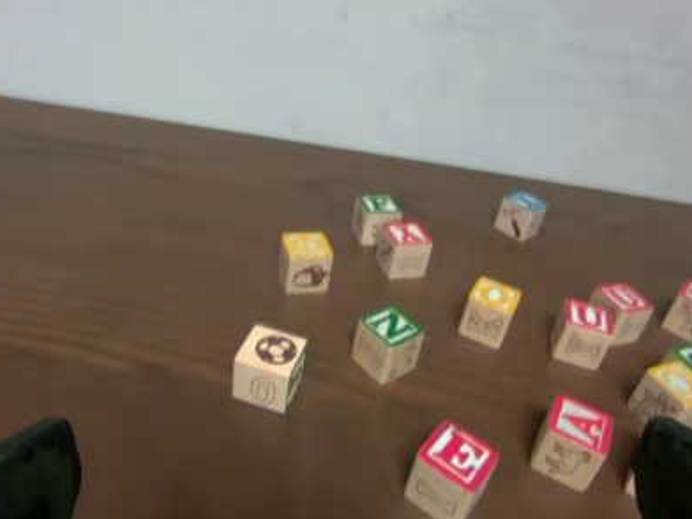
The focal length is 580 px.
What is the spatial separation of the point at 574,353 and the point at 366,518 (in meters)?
0.182

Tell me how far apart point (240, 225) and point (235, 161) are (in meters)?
0.118

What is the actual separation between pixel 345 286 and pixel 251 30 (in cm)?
29.6

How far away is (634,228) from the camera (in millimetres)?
556

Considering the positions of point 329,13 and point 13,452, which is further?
point 329,13

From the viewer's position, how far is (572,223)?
1.795 feet

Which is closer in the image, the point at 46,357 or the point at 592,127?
the point at 46,357

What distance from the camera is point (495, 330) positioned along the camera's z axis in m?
0.369

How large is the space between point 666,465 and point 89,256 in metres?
0.385

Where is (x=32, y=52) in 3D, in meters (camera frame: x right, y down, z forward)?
(-0.318, -0.210, 0.576)

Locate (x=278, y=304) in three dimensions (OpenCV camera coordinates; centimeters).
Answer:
(-4.5, 3.0, 38.2)

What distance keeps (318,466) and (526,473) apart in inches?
4.29

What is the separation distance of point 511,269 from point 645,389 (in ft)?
0.492

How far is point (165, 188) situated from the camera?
19.26 inches

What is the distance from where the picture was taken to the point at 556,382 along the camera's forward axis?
14.10 inches

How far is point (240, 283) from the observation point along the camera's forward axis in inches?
15.53

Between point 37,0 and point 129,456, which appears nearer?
point 129,456

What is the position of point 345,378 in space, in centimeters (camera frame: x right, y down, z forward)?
(0.0, 6.9, 33.6)

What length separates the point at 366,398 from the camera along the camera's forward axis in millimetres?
325

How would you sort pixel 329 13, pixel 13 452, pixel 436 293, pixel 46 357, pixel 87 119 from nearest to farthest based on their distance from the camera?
1. pixel 13 452
2. pixel 46 357
3. pixel 436 293
4. pixel 329 13
5. pixel 87 119

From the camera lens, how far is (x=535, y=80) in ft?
1.856

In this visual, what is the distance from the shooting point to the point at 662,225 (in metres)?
0.574

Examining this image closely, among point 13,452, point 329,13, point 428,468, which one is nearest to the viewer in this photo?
point 13,452
